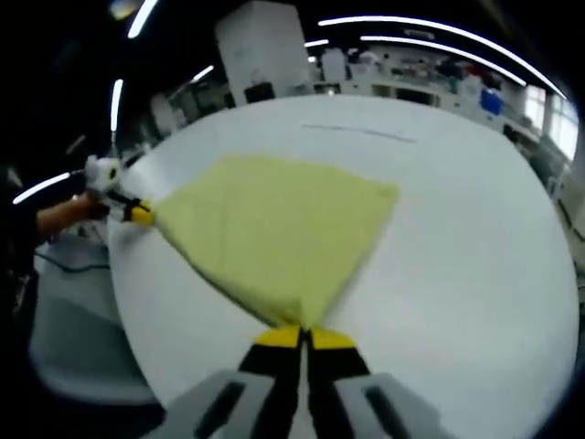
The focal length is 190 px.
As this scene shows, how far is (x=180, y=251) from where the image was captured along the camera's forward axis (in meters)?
0.220

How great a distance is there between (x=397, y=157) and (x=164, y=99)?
625.9 cm

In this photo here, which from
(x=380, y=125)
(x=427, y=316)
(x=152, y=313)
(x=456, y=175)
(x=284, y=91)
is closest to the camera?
(x=427, y=316)

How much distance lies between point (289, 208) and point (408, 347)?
0.187 metres

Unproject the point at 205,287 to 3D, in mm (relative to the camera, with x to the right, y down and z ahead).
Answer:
(-98, 52, 178)

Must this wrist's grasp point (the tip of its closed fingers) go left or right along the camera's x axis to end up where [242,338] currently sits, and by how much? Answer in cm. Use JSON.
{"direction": "left", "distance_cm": 5.9}

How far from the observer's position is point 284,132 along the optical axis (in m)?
0.462

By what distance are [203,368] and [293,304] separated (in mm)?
102

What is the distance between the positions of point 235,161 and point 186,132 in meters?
1.142

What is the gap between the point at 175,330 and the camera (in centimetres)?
14.7

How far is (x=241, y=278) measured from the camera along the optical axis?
0.168 metres

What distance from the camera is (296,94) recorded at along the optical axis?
7.777 feet

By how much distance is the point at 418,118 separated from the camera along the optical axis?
1.476 ft

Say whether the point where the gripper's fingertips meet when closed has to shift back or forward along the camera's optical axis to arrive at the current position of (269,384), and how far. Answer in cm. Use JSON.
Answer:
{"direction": "back", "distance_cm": 7.4}

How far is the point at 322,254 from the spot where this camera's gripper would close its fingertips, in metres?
0.058

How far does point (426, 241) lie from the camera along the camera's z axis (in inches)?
6.57

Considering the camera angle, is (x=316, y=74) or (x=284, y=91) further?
(x=284, y=91)

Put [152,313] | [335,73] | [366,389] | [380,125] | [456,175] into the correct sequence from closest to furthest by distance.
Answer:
[366,389] → [152,313] → [456,175] → [380,125] → [335,73]

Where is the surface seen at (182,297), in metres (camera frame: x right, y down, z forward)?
(-0.128, 0.066, 0.173)

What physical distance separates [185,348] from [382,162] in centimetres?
36.2

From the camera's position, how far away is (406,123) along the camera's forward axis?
1.366ft

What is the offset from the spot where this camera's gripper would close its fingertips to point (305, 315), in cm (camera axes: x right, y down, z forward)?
(-0.7, 0.0, 0.1)

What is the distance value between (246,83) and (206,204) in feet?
10.158

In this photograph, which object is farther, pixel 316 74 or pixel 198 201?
pixel 316 74

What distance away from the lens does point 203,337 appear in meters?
0.141

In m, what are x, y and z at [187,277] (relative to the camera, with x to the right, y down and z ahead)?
(-0.129, 0.046, 0.190)

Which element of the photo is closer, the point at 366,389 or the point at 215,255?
the point at 366,389
